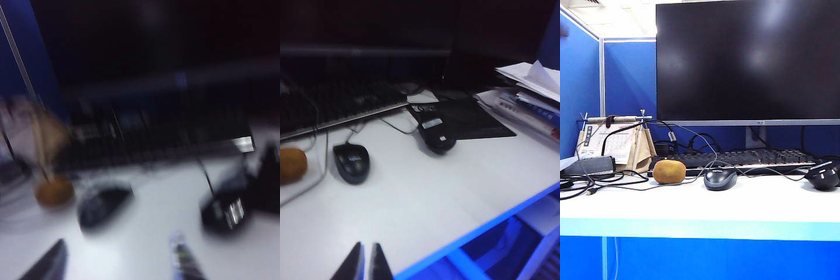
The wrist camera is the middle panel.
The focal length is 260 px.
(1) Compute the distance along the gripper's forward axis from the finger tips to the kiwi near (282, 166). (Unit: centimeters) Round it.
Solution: The kiwi near (282, 166): 26 cm.
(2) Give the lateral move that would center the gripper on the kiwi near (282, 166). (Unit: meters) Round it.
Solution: About 0.16 m left.
